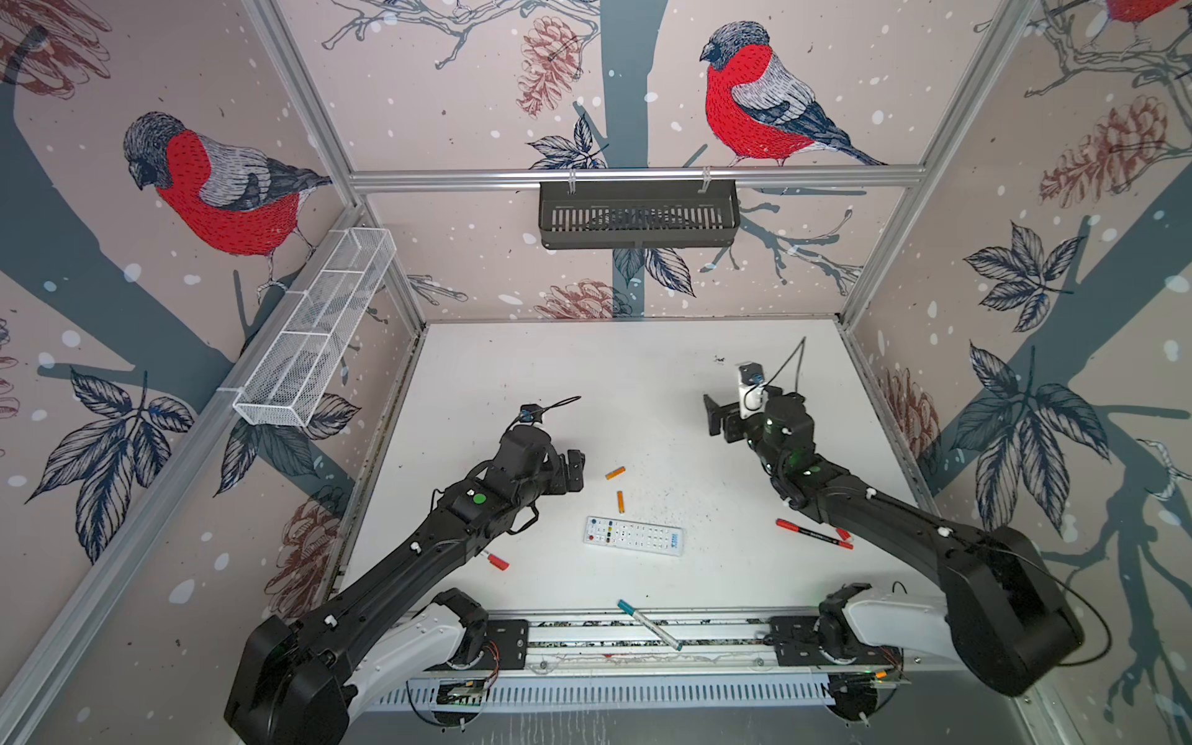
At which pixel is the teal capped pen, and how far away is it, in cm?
(620, 603), 78.7 cm
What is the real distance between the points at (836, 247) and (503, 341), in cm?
88.3
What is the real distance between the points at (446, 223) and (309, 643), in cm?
89.8
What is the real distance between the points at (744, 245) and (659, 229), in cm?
21.7
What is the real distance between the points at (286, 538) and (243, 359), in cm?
33.5
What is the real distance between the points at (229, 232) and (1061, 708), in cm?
147.1
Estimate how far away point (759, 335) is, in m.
1.24
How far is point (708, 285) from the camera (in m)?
1.22
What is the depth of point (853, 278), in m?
1.19
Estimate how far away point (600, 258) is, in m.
1.16
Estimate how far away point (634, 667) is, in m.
0.73
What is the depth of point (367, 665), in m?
0.50
